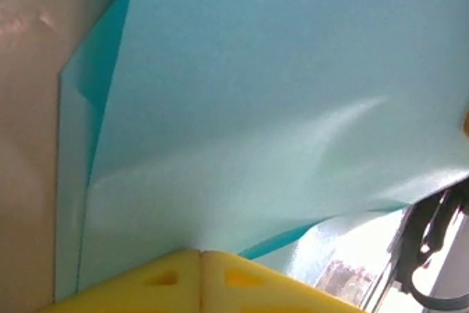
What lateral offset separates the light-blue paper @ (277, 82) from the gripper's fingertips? right by 0.4 in
